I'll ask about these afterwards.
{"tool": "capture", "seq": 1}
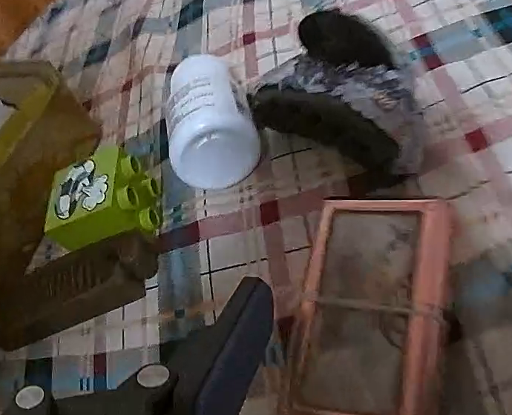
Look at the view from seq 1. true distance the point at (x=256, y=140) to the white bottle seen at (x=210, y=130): 1.9 centimeters
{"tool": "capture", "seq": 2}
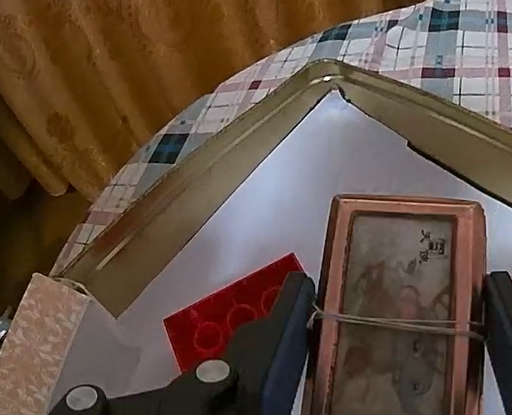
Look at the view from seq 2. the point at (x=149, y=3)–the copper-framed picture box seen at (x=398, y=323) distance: 61.4 centimeters
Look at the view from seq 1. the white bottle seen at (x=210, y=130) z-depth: 16.1 centimeters
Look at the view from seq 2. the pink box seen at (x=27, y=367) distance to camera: 12.1 centimeters
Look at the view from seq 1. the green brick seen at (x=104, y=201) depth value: 16.8 centimeters
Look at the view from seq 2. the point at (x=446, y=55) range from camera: 25.4 centimeters
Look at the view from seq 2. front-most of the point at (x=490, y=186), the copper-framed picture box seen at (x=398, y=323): The copper-framed picture box seen at (x=398, y=323)
